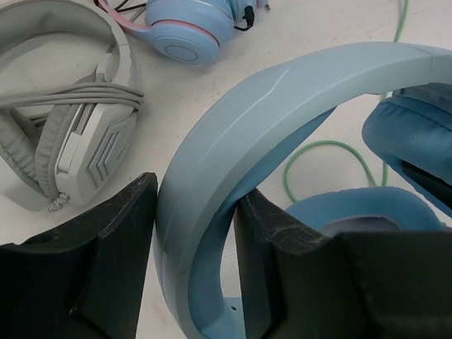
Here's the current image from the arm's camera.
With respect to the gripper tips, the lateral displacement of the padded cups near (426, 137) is 9.6 cm to the right.
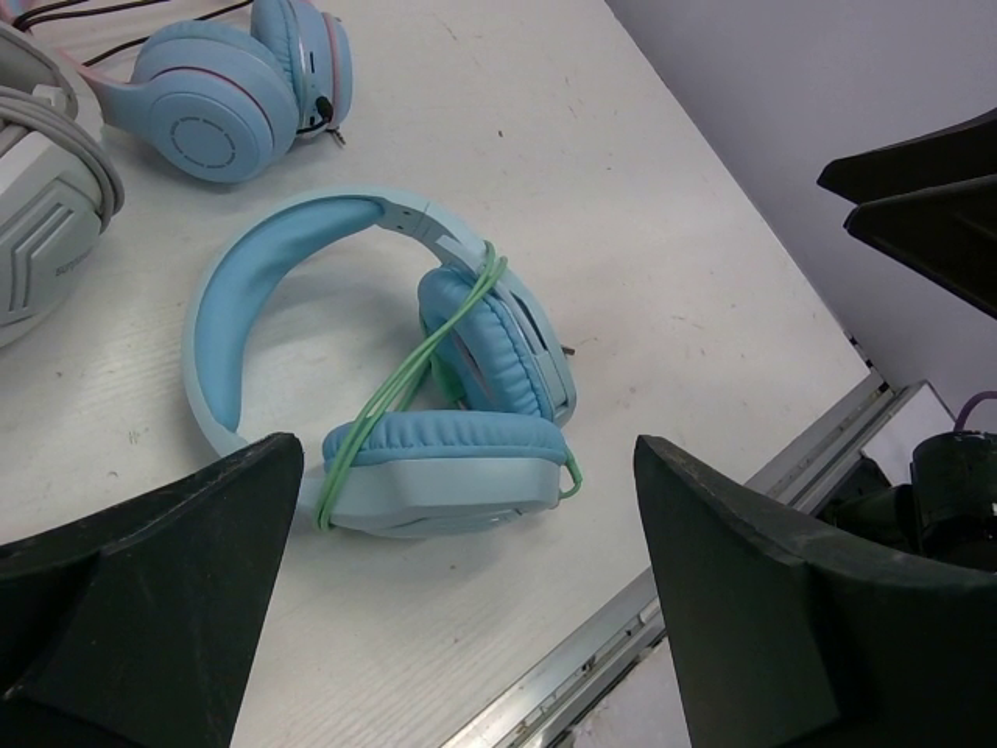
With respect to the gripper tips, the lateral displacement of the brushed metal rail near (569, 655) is 5.3 cm to the right.
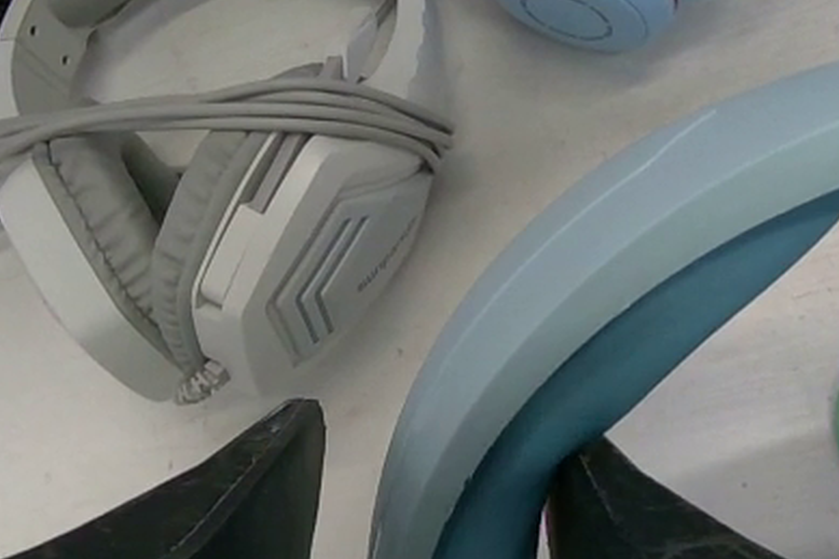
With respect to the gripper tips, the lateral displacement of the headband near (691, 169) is 3.4 cm to the right.
